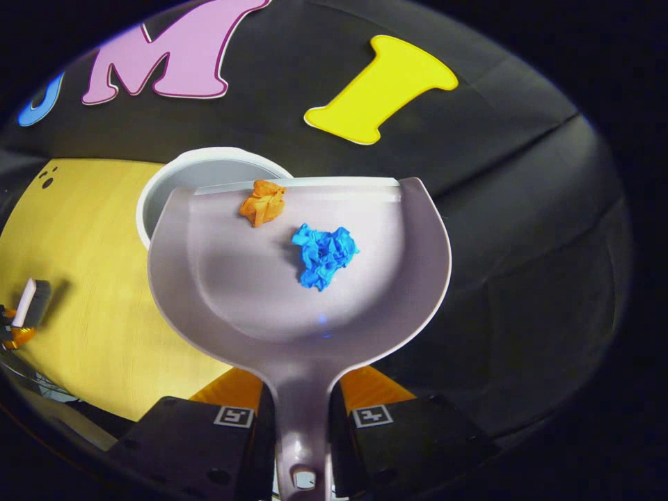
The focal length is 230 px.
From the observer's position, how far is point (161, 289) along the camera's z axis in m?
0.11

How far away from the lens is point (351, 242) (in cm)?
16.5

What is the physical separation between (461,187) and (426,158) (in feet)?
0.45

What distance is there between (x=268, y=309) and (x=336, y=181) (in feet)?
0.41

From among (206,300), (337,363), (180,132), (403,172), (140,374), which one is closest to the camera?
(337,363)

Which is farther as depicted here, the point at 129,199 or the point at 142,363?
the point at 129,199

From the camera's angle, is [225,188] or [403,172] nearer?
[225,188]

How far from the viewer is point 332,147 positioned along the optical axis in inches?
15.63

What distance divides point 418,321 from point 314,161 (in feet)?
1.37

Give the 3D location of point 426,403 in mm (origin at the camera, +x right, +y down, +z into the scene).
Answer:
(42, 70, 66)

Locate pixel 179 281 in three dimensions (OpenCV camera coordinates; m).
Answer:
(-0.110, 0.025, 0.131)

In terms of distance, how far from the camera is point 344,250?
0.16 meters

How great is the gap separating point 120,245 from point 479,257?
3.022 feet

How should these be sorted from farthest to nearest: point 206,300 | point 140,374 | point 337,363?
point 140,374, point 206,300, point 337,363

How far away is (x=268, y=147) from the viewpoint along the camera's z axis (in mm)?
390

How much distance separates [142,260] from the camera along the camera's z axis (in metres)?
0.34

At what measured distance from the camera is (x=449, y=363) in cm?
56.8

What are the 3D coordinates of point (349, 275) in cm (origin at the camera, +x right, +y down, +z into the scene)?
(1.2, 2.1, 16.4)

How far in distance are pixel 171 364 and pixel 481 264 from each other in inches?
32.39

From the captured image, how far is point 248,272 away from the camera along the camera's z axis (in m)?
0.16

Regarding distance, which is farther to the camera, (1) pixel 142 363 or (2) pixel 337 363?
(1) pixel 142 363

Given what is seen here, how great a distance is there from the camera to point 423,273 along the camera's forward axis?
0.15 meters

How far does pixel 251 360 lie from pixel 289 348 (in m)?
0.03
